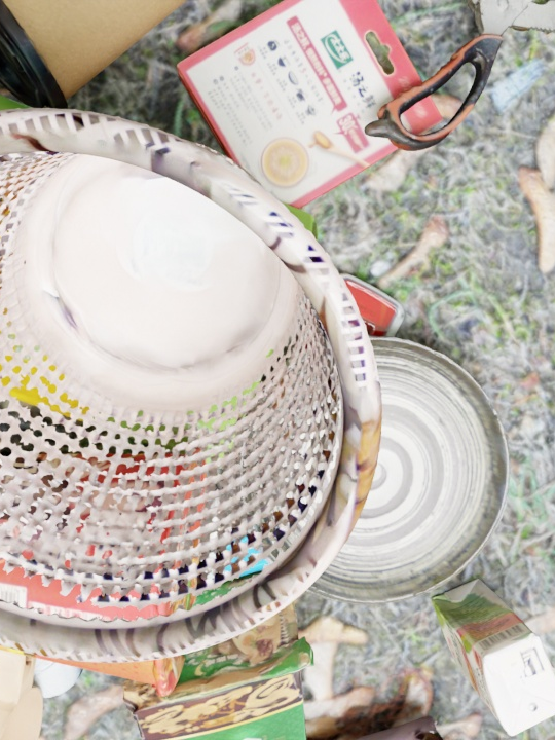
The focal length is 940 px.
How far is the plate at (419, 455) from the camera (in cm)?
61.6
